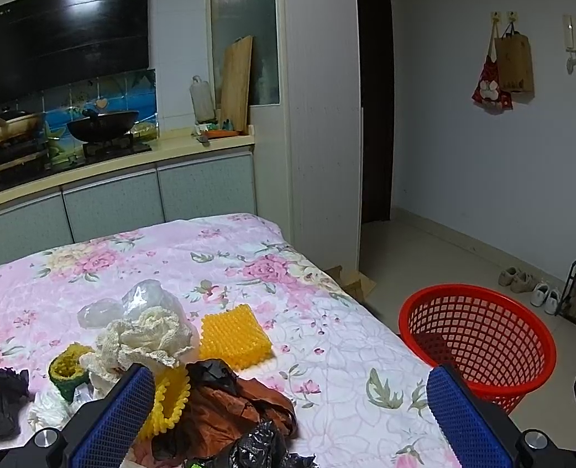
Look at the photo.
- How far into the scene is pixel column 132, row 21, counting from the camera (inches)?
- 49.3 in
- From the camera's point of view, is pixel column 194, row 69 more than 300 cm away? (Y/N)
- N
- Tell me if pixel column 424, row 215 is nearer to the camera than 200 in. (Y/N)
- Y
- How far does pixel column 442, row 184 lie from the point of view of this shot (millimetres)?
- 2157 mm
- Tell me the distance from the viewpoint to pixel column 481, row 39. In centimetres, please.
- 155.7 cm
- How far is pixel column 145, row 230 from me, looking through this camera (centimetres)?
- 61.2 cm
